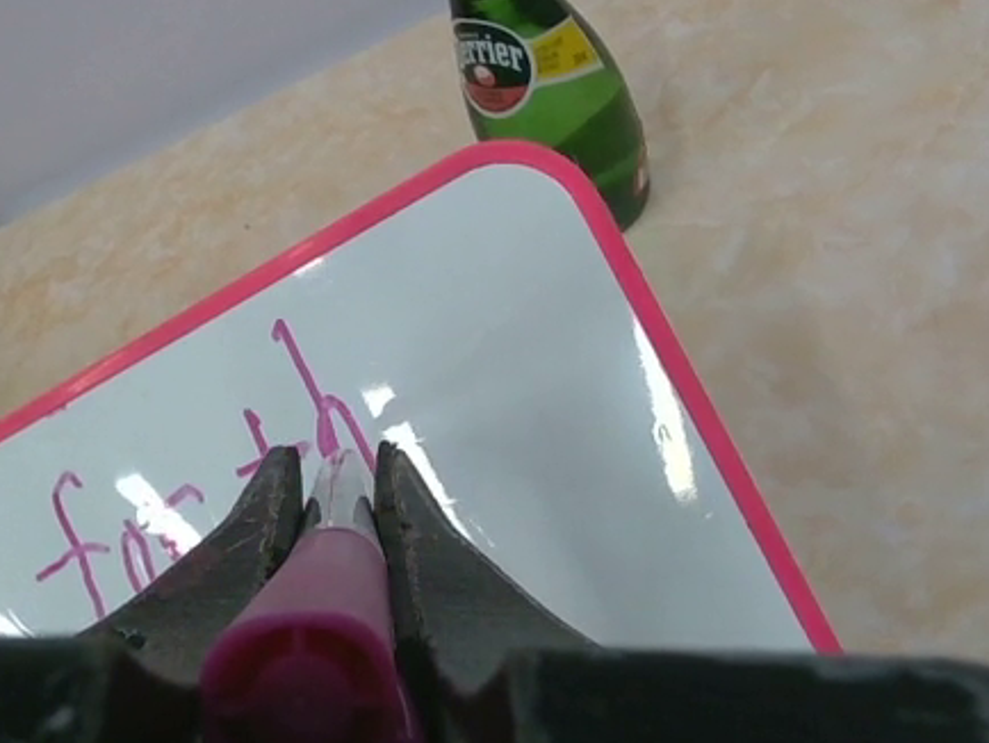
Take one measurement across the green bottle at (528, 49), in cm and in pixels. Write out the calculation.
Physical size ≈ 5.4 cm
Edges: (465, 95), (578, 14)
Size in the image = sqrt((578 - 465)^2 + (95 - 14)^2) = 139 px
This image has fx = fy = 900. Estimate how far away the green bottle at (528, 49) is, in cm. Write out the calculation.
Depth = focal length * physical size / size in the image = 900 * 5.4 / 139 = 35.0 cm
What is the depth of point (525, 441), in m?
0.221
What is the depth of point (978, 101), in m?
0.376
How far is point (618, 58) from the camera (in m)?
0.489
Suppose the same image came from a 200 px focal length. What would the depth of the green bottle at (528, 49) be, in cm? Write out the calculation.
Depth = focal length * physical size / size in the image = 200 * 5.4 / 139 = 7.8 cm
